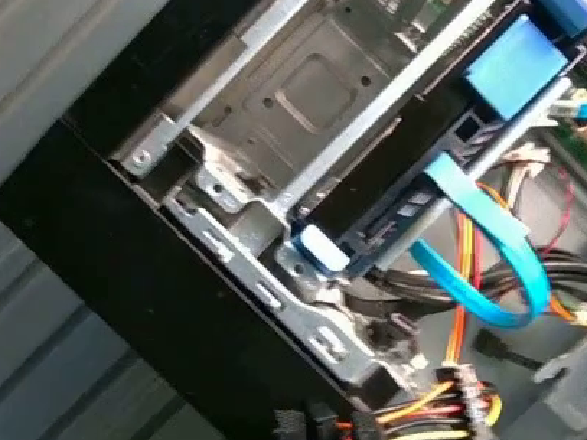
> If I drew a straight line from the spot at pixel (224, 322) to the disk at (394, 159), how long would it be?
They're about 75 millimetres apart.
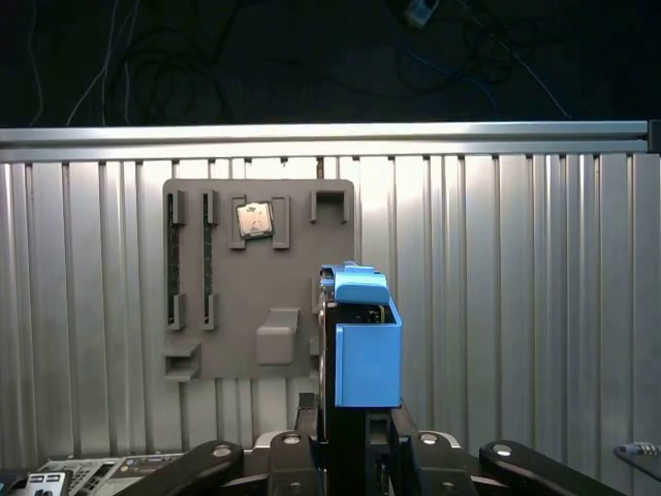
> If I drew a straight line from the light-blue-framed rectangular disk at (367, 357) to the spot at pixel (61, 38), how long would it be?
They're about 1583 millimetres apart.
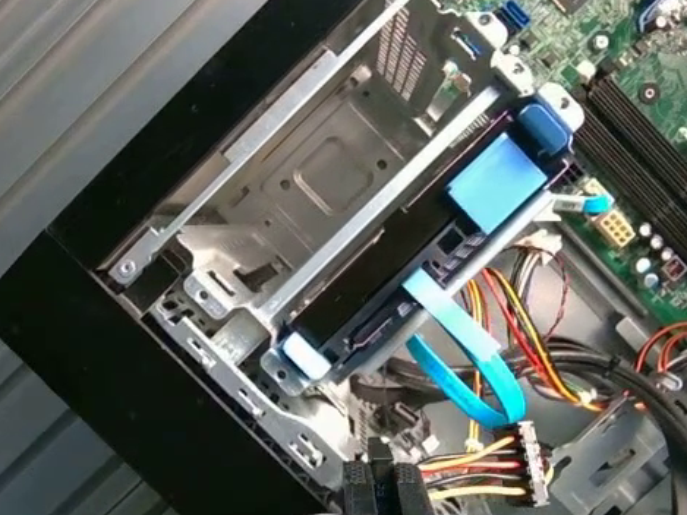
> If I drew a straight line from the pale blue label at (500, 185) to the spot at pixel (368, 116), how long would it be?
They're about 169 millimetres apart.
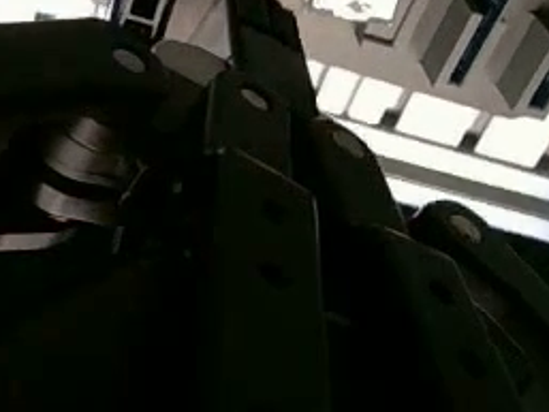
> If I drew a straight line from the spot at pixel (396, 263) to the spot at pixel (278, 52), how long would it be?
They're about 59 millimetres apart.
